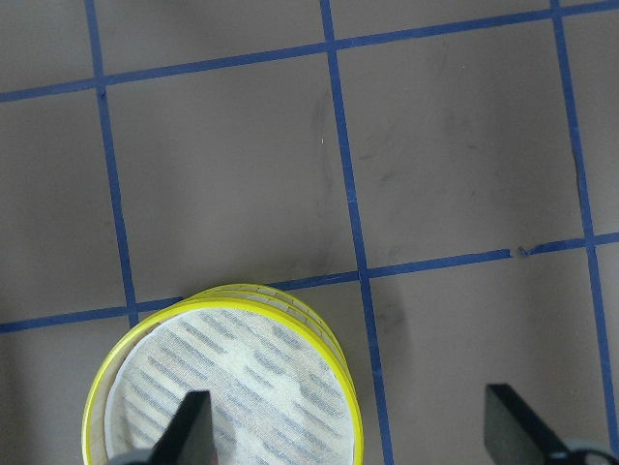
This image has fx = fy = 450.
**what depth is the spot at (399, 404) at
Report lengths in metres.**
0.469 metres

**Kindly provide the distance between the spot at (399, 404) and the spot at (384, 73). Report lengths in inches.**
13.6 inches

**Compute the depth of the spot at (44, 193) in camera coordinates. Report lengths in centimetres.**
46.8 centimetres

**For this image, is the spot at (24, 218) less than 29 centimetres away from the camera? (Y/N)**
N

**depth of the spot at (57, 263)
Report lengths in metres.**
0.469 metres

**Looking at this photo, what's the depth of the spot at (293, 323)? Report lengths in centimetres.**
34.5 centimetres

